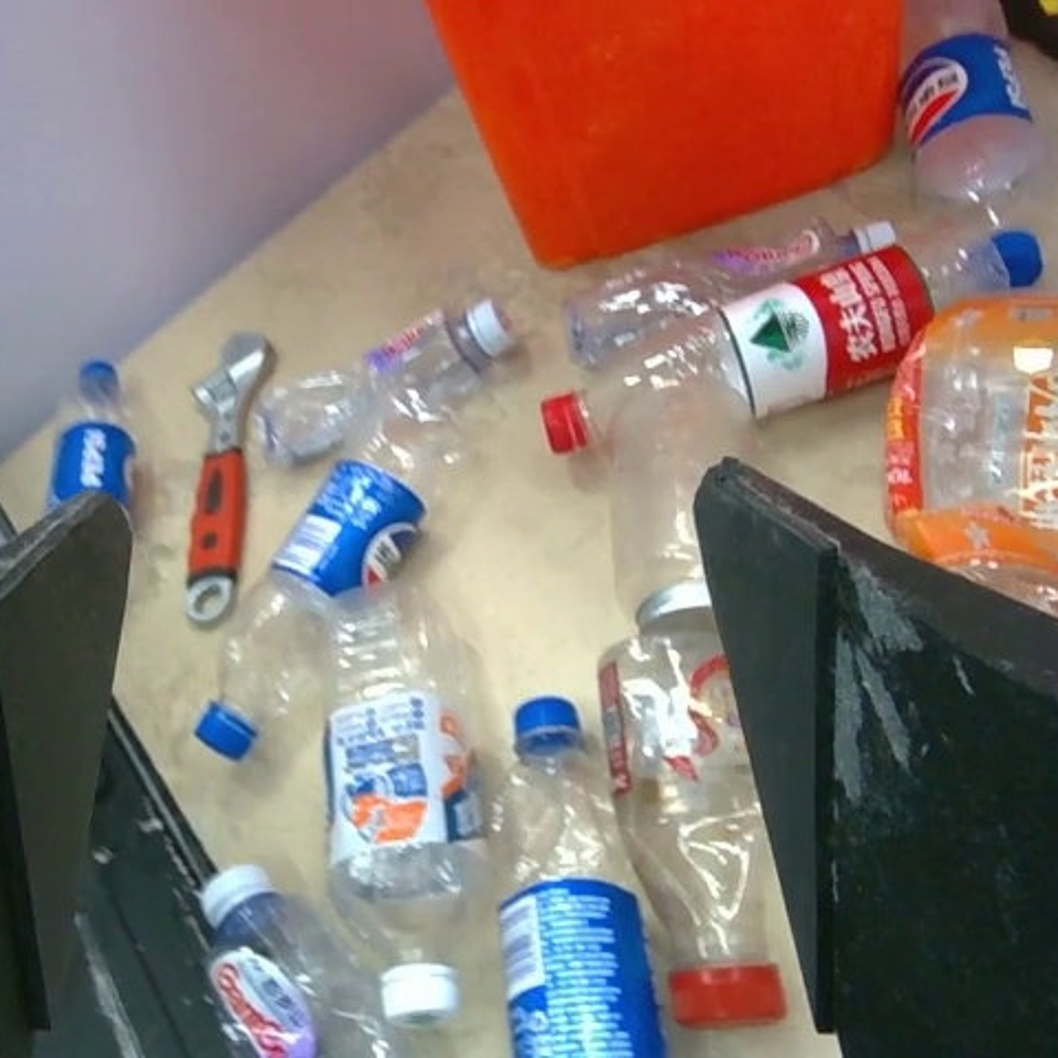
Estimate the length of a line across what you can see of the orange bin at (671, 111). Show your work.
Actual span ≈ 23.6 cm
Edge pixels: (481, 133), (891, 133)
Span in the image = 891 - 481 = 410 px
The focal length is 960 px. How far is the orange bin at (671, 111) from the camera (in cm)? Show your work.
Distance = focal length × actual span / span in the image = 960 × 23.6 / 410 = 55.3 cm
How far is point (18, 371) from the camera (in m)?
0.784
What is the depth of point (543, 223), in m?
0.598
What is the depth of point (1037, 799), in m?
0.063
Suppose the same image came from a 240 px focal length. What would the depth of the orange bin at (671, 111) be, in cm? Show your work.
Distance = focal length × actual span / span in the image = 240 × 23.6 / 410 = 13.8 cm
